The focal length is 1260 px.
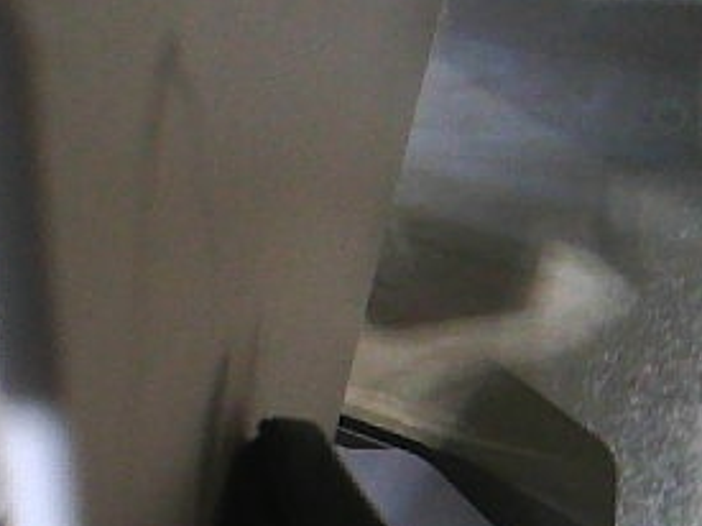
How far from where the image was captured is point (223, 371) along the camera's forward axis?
0.342 ft

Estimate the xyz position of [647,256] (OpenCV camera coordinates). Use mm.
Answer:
(158, -4, 716)

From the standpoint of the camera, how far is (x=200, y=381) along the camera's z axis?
0.313ft

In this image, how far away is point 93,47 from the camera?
0.211 feet

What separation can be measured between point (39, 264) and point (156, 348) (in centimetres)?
2.2

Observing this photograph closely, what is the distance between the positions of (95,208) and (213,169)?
1.05 inches

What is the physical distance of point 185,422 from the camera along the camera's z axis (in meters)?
0.091

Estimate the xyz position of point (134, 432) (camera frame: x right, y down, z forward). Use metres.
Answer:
(-0.014, 0.011, 0.085)

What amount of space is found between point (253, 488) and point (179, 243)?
2.7 centimetres

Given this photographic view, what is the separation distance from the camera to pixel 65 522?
0.085 m

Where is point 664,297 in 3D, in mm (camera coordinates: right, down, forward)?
(167, 18, 717)

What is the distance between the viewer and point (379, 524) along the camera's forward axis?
0.098 m

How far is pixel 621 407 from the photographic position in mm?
734

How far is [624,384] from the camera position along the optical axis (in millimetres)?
732

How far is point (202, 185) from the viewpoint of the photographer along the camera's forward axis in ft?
0.296

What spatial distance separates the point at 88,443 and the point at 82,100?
1.22 inches
